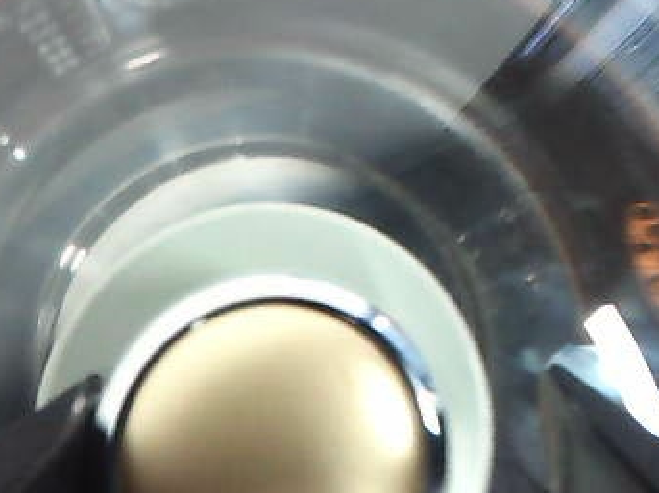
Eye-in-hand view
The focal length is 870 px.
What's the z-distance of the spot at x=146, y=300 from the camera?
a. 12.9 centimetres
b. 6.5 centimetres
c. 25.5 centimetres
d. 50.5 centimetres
a. 12.9 centimetres

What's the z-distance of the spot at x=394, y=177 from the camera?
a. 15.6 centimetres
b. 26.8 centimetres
b. 26.8 centimetres

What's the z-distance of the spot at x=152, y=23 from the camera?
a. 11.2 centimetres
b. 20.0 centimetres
b. 20.0 centimetres

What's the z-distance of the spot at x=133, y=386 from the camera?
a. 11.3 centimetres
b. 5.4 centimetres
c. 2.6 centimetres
a. 11.3 centimetres

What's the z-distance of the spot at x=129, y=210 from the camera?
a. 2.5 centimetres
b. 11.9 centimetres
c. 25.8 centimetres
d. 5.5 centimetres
c. 25.8 centimetres

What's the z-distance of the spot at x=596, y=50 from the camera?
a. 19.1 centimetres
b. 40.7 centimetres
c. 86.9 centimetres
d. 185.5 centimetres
a. 19.1 centimetres

